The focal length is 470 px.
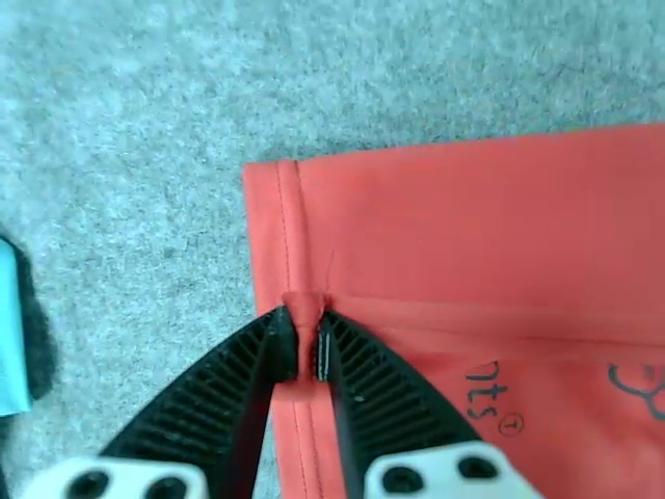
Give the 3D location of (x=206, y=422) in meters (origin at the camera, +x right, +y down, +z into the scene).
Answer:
(-0.021, 0.033, 0.088)

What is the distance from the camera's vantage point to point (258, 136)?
0.554 ft

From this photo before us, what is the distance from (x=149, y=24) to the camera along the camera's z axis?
161 millimetres

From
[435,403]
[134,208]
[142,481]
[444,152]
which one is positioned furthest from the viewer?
[134,208]

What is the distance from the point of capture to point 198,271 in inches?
7.06

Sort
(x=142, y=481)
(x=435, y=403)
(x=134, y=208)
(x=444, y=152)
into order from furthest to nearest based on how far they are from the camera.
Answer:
(x=134, y=208) > (x=444, y=152) > (x=435, y=403) > (x=142, y=481)

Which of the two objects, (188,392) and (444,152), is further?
(444,152)

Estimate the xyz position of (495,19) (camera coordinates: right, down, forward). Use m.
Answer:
(0.060, -0.077, 0.162)

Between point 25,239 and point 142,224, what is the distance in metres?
0.044

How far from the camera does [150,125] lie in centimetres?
16.8

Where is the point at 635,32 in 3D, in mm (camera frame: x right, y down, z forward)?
(110, -74, 164)

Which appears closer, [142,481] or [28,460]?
[142,481]

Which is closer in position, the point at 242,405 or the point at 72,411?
the point at 242,405

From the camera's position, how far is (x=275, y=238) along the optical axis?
158 millimetres

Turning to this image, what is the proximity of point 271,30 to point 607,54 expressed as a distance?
11.7 centimetres

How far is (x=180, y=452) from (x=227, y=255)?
10.3cm

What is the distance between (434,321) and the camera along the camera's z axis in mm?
154

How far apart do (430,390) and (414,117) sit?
0.343 ft

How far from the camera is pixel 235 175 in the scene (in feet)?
0.564

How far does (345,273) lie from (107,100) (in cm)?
10.3

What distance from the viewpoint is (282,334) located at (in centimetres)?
12.1

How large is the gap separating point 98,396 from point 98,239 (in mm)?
65

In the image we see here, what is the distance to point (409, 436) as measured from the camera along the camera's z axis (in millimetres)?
84
